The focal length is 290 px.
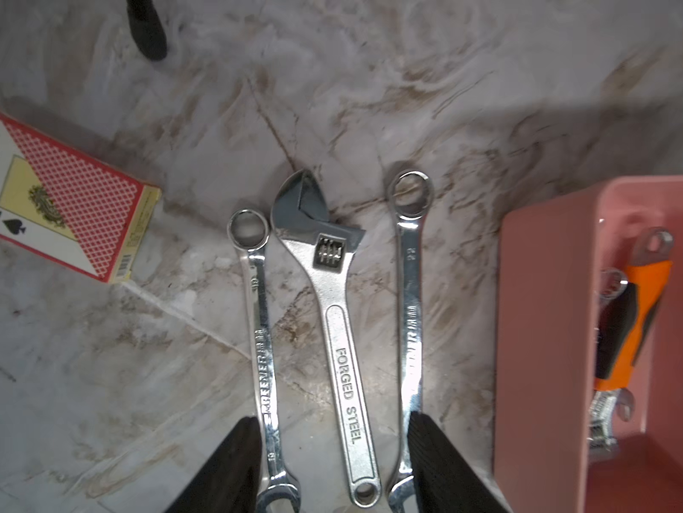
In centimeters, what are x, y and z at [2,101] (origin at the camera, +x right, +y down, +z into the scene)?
(-21.2, -9.1, 17.8)

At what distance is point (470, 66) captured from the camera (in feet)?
0.69

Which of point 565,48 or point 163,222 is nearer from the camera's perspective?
point 163,222

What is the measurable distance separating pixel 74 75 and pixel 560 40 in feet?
1.09

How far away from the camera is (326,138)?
0.20 metres

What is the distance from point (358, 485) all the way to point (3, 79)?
0.35 m

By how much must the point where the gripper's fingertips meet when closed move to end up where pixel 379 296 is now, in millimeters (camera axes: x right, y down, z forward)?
(30, -25, 123)

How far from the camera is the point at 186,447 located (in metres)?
0.21

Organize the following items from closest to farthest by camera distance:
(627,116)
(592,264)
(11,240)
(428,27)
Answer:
(592,264)
(11,240)
(428,27)
(627,116)

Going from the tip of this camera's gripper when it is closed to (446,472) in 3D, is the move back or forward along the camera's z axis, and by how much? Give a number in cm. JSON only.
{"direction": "back", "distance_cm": 2.7}

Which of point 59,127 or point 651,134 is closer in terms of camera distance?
point 59,127

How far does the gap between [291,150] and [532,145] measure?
0.586 ft

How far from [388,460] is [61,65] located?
344mm

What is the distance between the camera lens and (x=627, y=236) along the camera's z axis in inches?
9.05

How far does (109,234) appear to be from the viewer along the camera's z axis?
6.83 inches

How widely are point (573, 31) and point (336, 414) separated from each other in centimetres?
31.6

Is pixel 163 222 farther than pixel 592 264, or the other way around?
pixel 163 222

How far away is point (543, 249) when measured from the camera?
17.3cm

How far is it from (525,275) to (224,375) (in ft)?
0.72

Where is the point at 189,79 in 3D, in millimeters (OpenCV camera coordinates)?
(-100, -108, 189)

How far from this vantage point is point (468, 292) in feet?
0.73

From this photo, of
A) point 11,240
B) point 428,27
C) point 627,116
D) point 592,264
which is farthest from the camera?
point 627,116

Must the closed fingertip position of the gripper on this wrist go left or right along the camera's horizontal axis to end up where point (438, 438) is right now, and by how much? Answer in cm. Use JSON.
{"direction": "right", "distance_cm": 2.9}

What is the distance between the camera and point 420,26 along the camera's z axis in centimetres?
20.4

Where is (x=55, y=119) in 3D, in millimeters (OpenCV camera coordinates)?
(-183, -82, 182)

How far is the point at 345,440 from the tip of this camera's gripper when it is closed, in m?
0.15

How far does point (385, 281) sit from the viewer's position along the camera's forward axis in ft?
0.71
